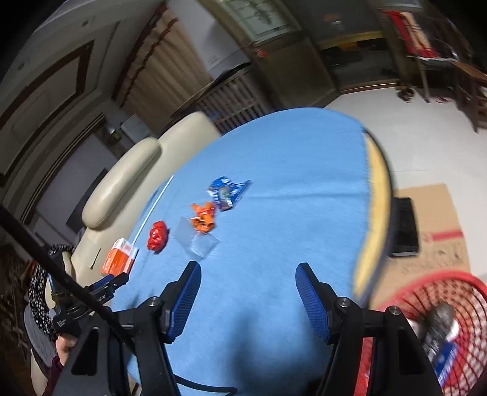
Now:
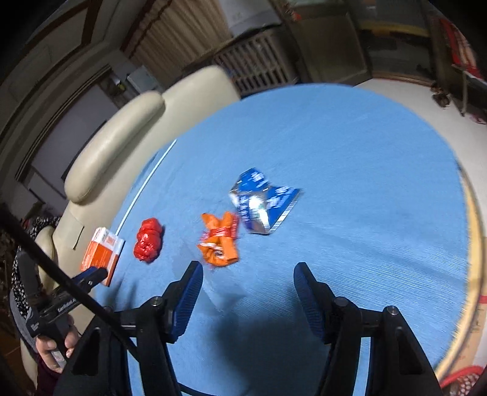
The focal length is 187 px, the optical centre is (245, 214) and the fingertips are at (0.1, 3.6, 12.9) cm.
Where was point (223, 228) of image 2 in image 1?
[205, 210]
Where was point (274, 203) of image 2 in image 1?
[235, 192]
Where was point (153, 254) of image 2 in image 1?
[162, 244]
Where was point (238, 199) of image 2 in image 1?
[212, 192]
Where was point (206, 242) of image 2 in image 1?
[195, 217]
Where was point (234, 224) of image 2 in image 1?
[212, 208]
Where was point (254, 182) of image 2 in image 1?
[223, 183]
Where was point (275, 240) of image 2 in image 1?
[235, 210]
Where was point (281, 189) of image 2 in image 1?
[239, 184]
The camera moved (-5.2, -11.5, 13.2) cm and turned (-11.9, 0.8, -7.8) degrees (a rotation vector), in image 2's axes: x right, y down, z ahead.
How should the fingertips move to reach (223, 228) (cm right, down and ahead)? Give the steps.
Match in image 1: (205, 210)
Lens distortion: small
Without the rotation = (205, 210) rotated by (11.9, -0.8, 7.8) degrees = (205, 165)
Disparity in y = 165 - 228 = -63 px
Pixels from centre = 165 - 214 = -49 px
Depth = (focal length * move down - pixels from centre * move ahead) / disparity = (187 * (-11.5) - (-49) * 13.2) / (-63) = (-2150.5 - (-646.8)) / (-63) = -1503.7 / (-63) = 23.9 cm
Right of the camera = (x - centre x) * depth / focal length = (223 - 245) * 23.9 / 187 = -2.8 cm
Down from the camera = (y - centre y) * depth / focal length = (228 - 214) * 23.9 / 187 = 1.8 cm
From the fingertips = (right, down, depth) - fingertips = (-2.8, 1.8, 23.9) - (0.1, 3.6, 12.9) = (-2.9, -1.8, 11.0) cm
Between the fingers? no
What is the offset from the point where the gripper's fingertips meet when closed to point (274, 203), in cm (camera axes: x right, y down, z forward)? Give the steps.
Match in image 1: (235, 192)
Lens distortion: small
Without the rotation = (235, 192) rotated by (11.9, -0.8, 7.8) degrees = (238, 150)
Disparity in y = 150 - 203 = -53 px
Pixels from centre = 150 - 214 = -64 px
Depth = (focal length * move down - pixels from centre * move ahead) / disparity = (187 * (-11.5) - (-64) * 13.2) / (-53) = (-2150.5 - (-844.8)) / (-53) = -1305.7 / (-53) = 24.6 cm
Right of the camera = (x - centre x) * depth / focal length = (274 - 245) * 24.6 / 187 = 3.8 cm
Down from the camera = (y - centre y) * depth / focal length = (203 - 214) * 24.6 / 187 = -1.4 cm
From the fingertips = (right, down, depth) - fingertips = (3.8, -1.4, 24.6) - (0.1, 3.6, 12.9) = (3.7, -5.0, 11.7) cm
Between the fingers? no
